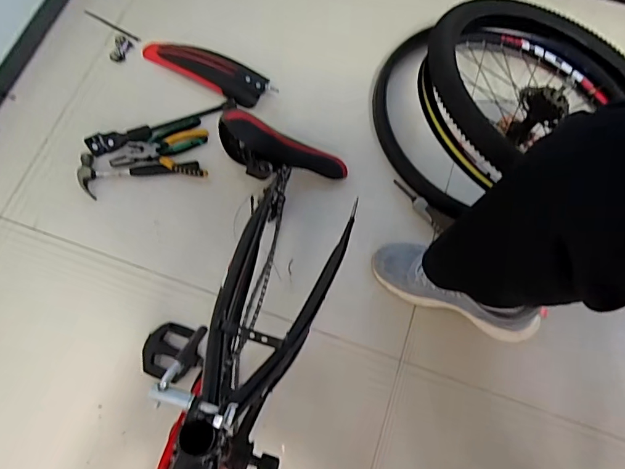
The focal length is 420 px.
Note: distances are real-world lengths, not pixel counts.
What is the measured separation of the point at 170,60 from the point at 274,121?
0.24 metres

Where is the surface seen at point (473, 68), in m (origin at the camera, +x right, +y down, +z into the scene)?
(0.315, -0.325, 0.818)

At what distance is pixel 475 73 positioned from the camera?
2.690 feet

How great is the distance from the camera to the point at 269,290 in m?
0.74

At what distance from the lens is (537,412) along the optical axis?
714 millimetres

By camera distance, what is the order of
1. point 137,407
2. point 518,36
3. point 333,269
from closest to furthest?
point 333,269, point 137,407, point 518,36

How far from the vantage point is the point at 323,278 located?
1.752ft

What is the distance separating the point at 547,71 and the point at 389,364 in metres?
0.72

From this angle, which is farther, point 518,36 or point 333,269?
point 518,36

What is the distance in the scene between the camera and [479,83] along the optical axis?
0.82 metres

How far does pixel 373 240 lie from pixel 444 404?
0.31 meters

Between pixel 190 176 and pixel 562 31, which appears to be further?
pixel 562 31

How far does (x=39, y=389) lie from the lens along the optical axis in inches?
27.62

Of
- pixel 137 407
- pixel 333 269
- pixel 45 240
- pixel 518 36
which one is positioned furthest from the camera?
pixel 518 36

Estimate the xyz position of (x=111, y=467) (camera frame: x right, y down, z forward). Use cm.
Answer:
(-32.7, 37.9, 67.9)

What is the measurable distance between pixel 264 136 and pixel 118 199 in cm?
31.3

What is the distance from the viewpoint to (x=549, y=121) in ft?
2.41

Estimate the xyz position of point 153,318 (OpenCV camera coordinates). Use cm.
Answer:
(-28.8, 15.1, 75.5)

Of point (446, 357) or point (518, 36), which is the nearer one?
point (446, 357)

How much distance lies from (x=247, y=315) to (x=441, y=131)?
461 millimetres

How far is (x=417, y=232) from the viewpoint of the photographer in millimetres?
786

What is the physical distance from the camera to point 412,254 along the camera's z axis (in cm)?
74.6

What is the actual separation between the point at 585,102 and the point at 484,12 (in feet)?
0.96
